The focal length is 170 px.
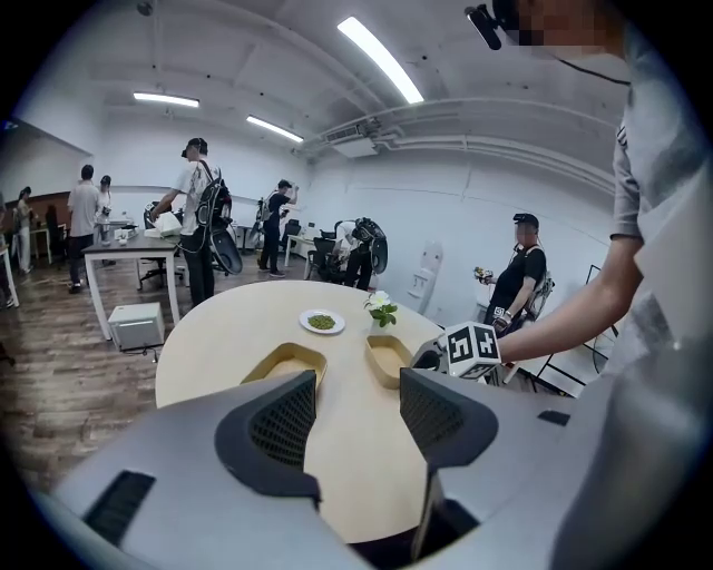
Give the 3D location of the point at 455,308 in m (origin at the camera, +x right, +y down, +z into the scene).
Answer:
(1.549, 0.357, 2.400)

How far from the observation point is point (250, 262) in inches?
141.89

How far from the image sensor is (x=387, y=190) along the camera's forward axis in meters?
3.11

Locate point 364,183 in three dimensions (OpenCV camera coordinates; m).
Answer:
(0.200, -2.347, 3.465)

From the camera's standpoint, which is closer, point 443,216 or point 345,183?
point 443,216

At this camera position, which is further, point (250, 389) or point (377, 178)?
point (377, 178)

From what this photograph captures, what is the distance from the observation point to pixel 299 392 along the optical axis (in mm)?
88

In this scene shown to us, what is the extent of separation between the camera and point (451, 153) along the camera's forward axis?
2231 millimetres

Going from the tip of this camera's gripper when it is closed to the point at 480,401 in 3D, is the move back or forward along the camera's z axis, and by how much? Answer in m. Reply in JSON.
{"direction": "back", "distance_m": 0.053}

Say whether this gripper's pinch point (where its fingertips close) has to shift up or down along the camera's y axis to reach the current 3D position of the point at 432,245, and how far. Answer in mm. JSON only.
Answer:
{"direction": "up", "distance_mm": 715}

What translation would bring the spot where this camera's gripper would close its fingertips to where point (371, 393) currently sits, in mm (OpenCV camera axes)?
(26, 186, 226)

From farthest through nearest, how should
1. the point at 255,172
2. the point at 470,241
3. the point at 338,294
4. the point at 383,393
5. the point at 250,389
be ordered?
the point at 255,172 > the point at 470,241 > the point at 338,294 > the point at 383,393 > the point at 250,389

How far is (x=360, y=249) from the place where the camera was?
91.13 inches

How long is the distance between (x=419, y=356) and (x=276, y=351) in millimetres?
313

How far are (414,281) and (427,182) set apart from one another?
179.8 centimetres

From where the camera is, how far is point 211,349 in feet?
1.03

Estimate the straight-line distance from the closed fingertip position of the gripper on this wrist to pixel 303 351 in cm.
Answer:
28.4

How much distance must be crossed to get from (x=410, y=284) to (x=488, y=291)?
125.2cm

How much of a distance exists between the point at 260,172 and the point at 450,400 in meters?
5.55

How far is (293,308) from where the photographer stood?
2.009 feet

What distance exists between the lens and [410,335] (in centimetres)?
63.1

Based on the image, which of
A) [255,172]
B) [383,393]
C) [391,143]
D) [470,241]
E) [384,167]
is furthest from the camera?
[255,172]

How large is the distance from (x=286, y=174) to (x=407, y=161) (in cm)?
356.7

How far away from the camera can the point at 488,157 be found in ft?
6.10

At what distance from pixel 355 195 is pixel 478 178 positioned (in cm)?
254.9

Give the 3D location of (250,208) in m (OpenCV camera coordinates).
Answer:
(-2.926, -2.148, 3.962)

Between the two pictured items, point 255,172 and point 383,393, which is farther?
point 255,172
